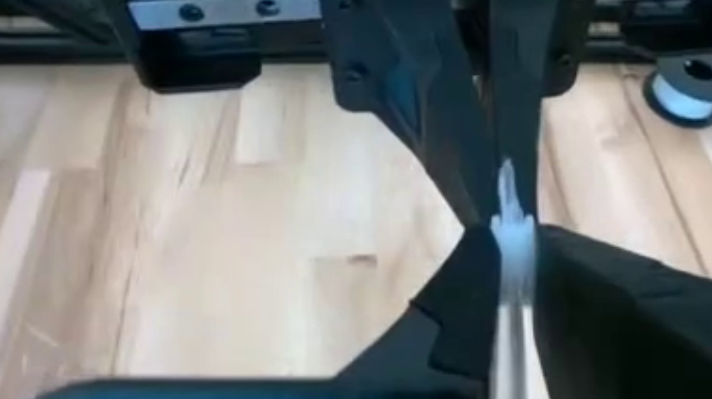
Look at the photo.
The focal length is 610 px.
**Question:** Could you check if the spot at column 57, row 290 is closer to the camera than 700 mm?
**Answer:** yes

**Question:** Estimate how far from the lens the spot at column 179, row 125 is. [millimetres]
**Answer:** I'd say 442 mm.

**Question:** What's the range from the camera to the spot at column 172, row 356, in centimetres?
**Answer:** Around 35.2 cm.

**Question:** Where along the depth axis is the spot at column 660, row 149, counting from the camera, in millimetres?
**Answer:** Roughly 438 mm from the viewpoint.

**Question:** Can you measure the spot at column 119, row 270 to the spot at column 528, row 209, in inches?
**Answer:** I get 12.5 in.

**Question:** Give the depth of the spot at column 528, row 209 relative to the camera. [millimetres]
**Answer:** About 114 mm.

